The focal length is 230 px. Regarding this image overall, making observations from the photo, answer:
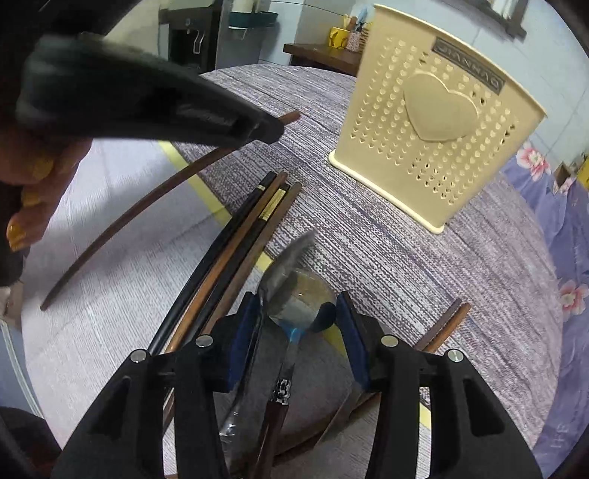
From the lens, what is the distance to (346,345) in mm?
91

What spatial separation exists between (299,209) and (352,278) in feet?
0.21

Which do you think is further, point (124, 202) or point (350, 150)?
point (350, 150)

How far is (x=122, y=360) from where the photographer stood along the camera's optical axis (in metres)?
0.09

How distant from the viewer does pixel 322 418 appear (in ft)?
0.32

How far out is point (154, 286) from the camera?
0.396ft

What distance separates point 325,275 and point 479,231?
0.21m

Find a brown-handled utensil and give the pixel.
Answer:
(273, 421)

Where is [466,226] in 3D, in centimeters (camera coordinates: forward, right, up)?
(20.8, 19.5, 1.5)

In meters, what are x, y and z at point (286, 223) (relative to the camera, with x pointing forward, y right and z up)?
(0.164, -0.006, 0.012)

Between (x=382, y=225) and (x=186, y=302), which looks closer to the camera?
(x=186, y=302)

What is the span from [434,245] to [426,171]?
0.07 m

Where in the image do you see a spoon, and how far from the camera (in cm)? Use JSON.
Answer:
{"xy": [285, 267], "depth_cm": 12.8}

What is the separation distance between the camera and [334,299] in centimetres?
12.0

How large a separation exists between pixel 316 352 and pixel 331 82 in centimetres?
44.9

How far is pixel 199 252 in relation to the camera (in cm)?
13.9

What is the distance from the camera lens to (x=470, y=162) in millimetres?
135

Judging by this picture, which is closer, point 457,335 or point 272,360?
point 272,360

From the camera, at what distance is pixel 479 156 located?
127mm
